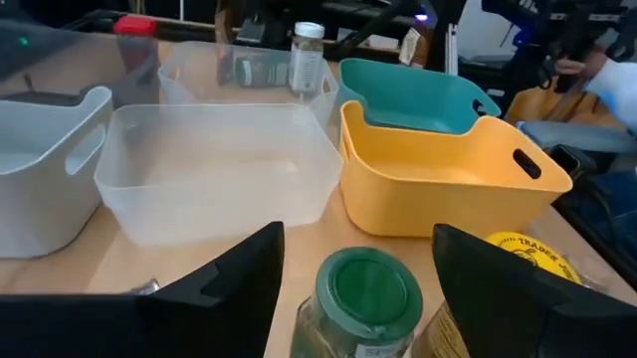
From the camera's point of view, which is nearer: pixel 343,231 or the green-lidded jar at 363,297?
green-lidded jar at 363,297
Check which of pixel 497,198 and pixel 567,106 is farther from the camera.
pixel 567,106
camera to pixel 591,178 distance pls
I need it in inches.
15.2
Tell me how far into the scene pixel 401,120 sits, measured from the camera. I need it in inches.
20.2
I'd like the distance from the camera to pixel 251,42. I need it in inches.
26.5
